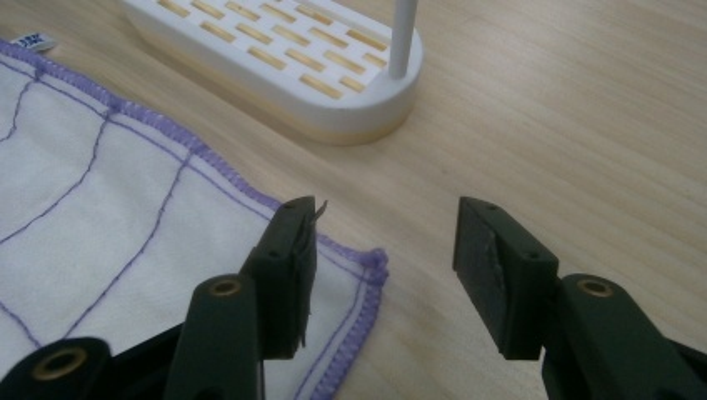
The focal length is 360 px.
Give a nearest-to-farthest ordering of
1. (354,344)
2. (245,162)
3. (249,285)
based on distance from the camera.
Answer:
(249,285)
(354,344)
(245,162)

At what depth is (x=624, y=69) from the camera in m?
0.184

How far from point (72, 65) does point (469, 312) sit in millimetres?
223

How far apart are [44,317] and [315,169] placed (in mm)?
116

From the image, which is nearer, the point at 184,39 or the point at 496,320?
the point at 496,320

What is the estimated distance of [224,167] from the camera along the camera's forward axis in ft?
0.522

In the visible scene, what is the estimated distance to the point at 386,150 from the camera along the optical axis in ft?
0.533

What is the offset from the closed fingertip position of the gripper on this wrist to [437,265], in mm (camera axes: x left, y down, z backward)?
(-24, 19, -28)

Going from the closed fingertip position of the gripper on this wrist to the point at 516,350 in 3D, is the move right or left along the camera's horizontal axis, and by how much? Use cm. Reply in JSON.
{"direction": "right", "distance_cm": 2.5}

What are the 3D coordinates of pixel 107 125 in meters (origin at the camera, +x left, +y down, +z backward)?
(0.115, -0.035, -0.169)

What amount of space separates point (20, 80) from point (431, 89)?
205 millimetres

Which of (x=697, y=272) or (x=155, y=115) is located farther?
(x=155, y=115)

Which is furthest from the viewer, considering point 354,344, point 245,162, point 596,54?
point 596,54

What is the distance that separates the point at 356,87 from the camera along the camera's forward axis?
16.2cm

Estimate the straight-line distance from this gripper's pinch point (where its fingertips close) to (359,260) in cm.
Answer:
3.4

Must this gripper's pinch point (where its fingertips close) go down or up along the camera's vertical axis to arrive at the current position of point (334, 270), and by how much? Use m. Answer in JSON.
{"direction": "down", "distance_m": 0.021}

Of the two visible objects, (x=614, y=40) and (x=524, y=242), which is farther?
(x=614, y=40)

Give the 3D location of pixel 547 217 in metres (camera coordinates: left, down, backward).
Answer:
(-0.081, 0.007, -0.149)

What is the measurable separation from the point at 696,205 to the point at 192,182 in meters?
0.214

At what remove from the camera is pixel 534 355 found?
74 mm

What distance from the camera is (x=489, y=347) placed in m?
0.128

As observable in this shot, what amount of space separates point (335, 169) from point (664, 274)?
0.446 feet

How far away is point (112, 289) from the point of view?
137mm

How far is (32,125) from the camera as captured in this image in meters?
0.169

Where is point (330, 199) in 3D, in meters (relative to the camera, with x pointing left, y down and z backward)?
(0.009, 0.000, -0.153)

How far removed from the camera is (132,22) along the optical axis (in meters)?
0.185

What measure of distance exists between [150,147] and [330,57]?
0.303 feet
